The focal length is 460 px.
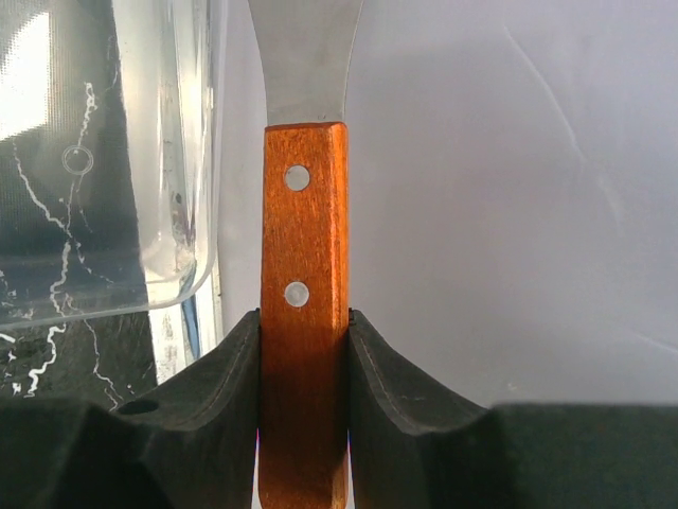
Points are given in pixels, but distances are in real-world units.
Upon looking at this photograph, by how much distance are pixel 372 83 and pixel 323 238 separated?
0.060 meters

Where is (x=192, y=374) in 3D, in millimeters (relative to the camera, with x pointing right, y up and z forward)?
(-29, -24, 89)

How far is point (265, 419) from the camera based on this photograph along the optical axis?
11.7 centimetres

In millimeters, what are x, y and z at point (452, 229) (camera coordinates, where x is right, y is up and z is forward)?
(34, 7, 139)

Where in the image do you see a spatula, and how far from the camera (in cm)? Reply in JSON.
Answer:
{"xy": [305, 244], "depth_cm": 12.1}

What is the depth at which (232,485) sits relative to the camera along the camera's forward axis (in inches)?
2.91

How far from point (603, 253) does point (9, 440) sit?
0.391 feet

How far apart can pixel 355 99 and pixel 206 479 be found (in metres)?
0.129

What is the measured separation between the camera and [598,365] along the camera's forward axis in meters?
0.118

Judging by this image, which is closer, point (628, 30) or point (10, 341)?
point (628, 30)

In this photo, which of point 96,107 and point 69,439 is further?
point 96,107

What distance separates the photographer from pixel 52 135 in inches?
6.39

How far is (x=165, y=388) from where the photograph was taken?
82 millimetres

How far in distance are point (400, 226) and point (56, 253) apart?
0.132 metres

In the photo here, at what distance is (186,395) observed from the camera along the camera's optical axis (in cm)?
7.8

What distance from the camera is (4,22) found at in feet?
0.478

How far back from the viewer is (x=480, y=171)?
0.130 m

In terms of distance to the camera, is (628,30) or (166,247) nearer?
(628,30)
